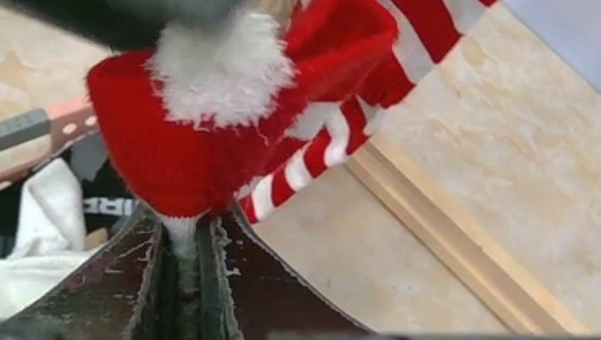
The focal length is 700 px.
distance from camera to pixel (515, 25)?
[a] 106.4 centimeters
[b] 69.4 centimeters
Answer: [b]
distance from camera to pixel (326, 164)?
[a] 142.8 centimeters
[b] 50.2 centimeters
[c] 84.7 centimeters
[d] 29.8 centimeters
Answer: [d]
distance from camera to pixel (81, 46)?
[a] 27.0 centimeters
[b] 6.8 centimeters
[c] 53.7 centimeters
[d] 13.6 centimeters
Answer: [c]
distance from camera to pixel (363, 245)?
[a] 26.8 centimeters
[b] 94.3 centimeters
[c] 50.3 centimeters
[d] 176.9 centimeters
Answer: [c]
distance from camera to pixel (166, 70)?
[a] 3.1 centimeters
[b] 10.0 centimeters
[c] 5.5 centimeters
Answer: [b]
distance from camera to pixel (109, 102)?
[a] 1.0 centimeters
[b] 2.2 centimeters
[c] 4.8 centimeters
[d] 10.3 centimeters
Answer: [d]
